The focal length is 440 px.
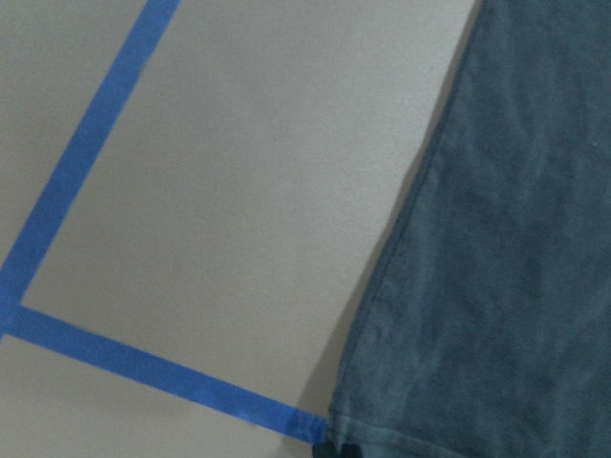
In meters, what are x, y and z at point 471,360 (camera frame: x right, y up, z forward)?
(0.070, -0.054, 0.188)

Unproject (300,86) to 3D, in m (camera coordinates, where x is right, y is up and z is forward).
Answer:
(-0.002, 0.057, 0.174)

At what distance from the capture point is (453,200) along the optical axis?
0.193 metres

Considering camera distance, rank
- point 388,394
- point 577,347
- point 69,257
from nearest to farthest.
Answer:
point 69,257
point 388,394
point 577,347

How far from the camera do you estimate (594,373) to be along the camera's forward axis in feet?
0.657

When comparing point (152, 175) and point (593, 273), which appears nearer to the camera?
point (152, 175)

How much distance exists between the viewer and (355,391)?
174mm

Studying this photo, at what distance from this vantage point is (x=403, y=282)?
0.183 m

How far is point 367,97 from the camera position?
0.180 m

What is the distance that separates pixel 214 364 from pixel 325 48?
130 millimetres

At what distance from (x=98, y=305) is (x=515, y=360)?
0.558ft

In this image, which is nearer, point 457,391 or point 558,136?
point 457,391

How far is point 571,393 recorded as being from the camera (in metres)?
0.197

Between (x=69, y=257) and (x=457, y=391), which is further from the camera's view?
(x=457, y=391)

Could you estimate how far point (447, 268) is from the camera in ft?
0.623

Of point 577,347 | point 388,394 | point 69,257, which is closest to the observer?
point 69,257

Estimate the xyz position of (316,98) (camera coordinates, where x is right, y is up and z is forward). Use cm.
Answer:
(0.4, 5.2, 17.5)

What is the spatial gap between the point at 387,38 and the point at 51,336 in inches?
6.72

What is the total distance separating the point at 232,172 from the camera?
16.6cm

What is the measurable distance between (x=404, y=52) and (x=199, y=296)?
13.0cm

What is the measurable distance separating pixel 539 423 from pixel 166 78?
0.687 ft

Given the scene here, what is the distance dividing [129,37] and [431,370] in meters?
0.176

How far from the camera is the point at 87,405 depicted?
0.151 metres
